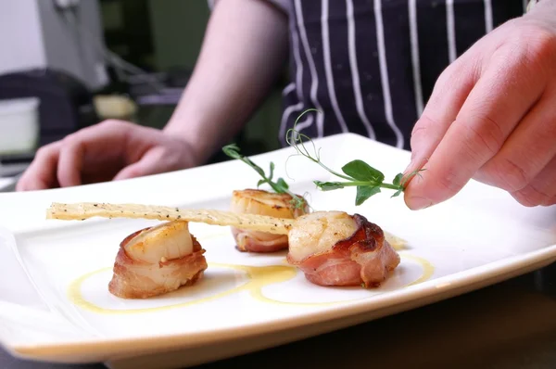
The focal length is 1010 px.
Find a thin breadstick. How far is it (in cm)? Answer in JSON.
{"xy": [185, 216], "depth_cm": 39.4}
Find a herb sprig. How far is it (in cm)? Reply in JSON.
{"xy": [349, 171], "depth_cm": 38.8}
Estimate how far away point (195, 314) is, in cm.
36.3
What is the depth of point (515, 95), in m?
0.363
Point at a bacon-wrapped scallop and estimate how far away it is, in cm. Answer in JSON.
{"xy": [340, 249], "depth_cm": 38.0}
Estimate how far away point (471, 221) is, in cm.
43.3
